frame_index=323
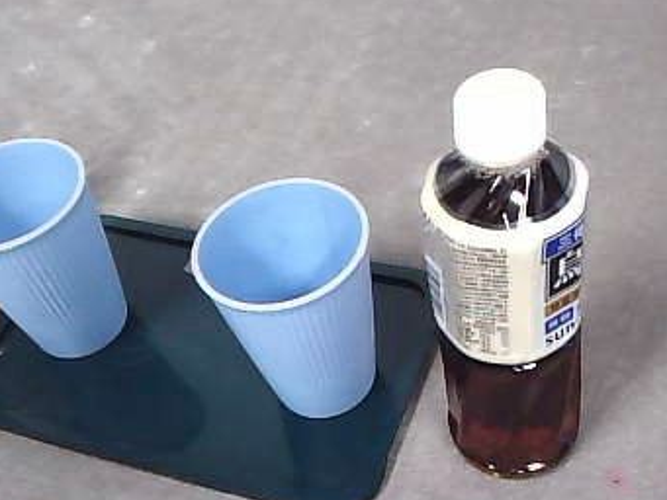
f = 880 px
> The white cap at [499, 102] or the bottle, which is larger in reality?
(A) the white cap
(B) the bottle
B
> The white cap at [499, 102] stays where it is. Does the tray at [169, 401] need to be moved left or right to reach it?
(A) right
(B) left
A
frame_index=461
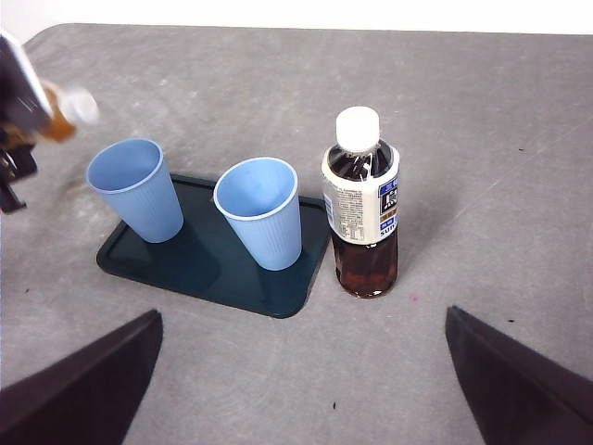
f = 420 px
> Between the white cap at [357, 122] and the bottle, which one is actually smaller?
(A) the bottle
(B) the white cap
B
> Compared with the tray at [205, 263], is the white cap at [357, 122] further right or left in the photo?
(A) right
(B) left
A
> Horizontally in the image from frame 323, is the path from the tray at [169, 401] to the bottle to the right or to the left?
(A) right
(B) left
A
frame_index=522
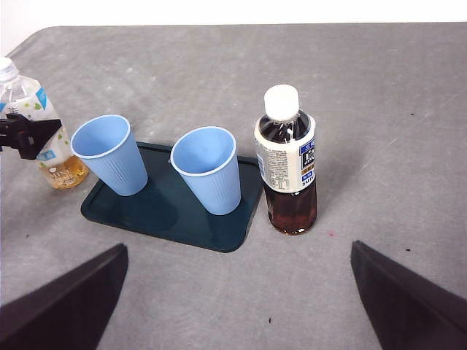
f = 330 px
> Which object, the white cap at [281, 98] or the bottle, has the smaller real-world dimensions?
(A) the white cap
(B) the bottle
A
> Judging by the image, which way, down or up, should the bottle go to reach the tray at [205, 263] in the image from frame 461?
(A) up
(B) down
B
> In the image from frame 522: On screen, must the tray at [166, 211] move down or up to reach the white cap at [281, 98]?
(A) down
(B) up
B
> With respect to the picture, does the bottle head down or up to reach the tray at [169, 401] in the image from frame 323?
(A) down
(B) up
A
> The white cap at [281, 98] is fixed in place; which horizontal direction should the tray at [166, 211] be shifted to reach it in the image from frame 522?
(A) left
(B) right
B
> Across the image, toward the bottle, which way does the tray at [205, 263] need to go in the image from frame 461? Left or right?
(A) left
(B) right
B
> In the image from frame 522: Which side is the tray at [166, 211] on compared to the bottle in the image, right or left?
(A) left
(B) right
A
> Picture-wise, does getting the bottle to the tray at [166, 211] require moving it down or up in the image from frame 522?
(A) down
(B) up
A
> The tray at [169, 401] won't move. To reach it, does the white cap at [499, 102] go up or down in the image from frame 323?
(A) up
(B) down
B
